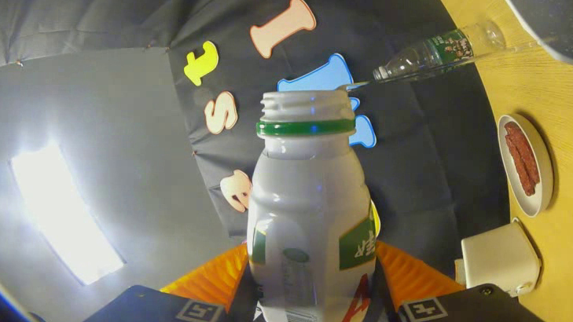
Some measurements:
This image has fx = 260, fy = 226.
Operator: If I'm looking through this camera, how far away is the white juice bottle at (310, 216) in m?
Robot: 0.088 m
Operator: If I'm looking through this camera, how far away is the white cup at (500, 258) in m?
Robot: 0.312 m
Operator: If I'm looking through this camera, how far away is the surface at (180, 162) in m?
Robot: 1.391 m
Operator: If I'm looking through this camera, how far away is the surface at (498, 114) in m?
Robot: 0.375 m
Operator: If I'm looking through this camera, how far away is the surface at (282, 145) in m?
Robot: 0.092 m
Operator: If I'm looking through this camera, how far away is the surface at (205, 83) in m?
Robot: 1.145 m
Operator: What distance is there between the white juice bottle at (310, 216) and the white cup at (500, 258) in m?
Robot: 0.472 m
